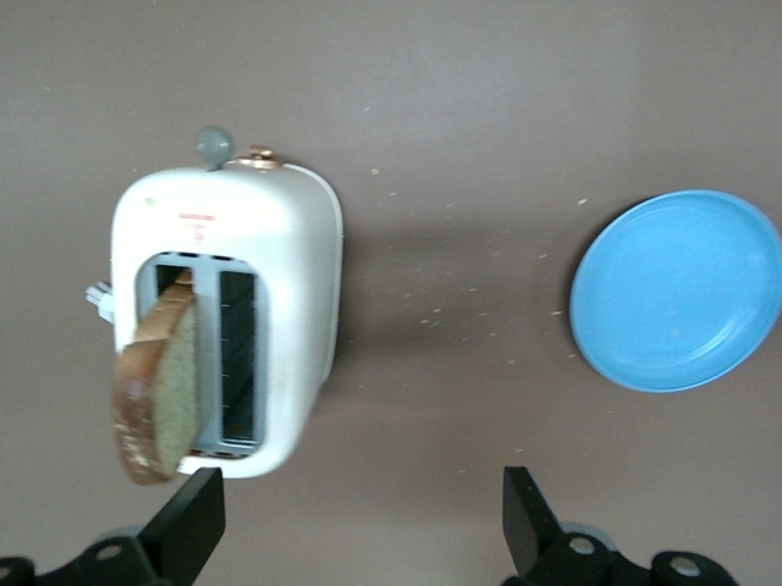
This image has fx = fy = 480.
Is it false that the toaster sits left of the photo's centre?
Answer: No.
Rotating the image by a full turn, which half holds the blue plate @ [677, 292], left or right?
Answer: Right.
